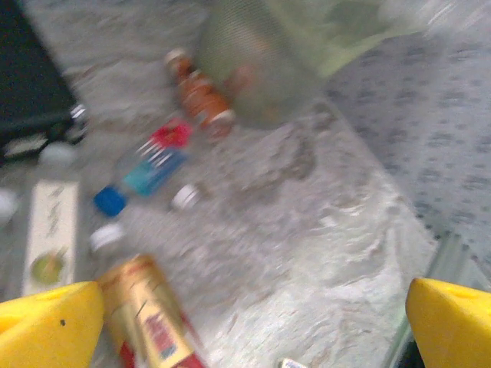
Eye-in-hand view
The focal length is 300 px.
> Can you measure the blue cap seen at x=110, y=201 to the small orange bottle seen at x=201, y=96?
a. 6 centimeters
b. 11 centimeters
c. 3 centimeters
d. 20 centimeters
d. 20 centimeters
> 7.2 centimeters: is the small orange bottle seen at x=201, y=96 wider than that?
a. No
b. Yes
a. No
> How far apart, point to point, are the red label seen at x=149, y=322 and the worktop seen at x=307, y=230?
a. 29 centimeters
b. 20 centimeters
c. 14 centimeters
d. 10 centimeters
a. 29 centimeters
